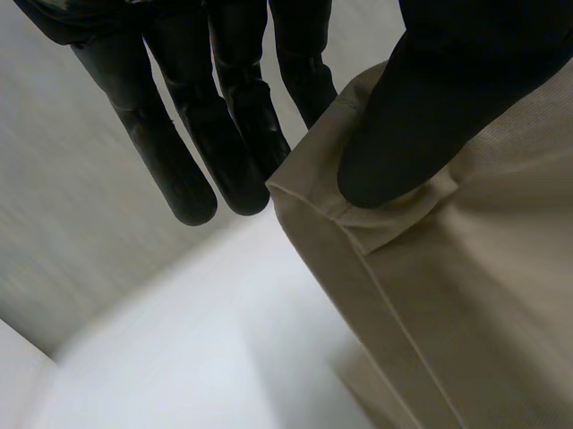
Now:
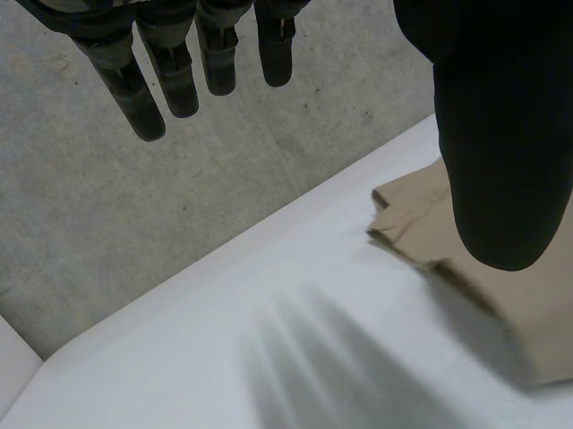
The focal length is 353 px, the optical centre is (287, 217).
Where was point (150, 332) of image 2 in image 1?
[171, 334]
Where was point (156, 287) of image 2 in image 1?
[164, 274]
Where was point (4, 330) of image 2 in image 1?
[0, 331]
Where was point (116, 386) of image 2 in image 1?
[145, 405]
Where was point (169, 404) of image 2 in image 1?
out of view
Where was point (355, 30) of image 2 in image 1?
out of view
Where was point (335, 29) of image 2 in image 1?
out of view
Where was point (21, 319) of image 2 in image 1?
[18, 316]
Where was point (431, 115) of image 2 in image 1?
hidden
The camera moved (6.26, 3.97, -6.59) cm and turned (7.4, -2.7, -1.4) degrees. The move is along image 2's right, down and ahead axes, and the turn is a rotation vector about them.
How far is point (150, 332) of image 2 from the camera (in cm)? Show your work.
Match in image 1: (171, 334)
Lens distortion: small
Corrected for the turn = (171, 334) rotated by (-7.4, 2.7, 1.4) degrees = (180, 382)
Parallax in y = 382 − 332 = 50 px
Pixels from centre = 382 − 217 = 165 px
Depth = (focal length × move down − pixels from centre × move ahead) / parallax = (353 × 3.97 − 165 × (-6.59)) / 50 = (1401.41 − (-1087.35)) / 50 = 2488.76 / 50 = 49.8 cm
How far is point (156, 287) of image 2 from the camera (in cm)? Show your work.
Match in image 1: (164, 274)
Lens distortion: small
Corrected for the turn = (164, 274) rotated by (-7.4, 2.7, 1.4) degrees = (177, 318)
Parallax in y = 318 − 287 = 31 px
Pixels from centre = 318 − 217 = 101 px
Depth = (focal length × move down − pixels from centre × move ahead) / parallax = (353 × 3.97 − 101 × (-6.59)) / 31 = (1401.41 − (-665.59)) / 31 = 2067 / 31 = 66.7 cm
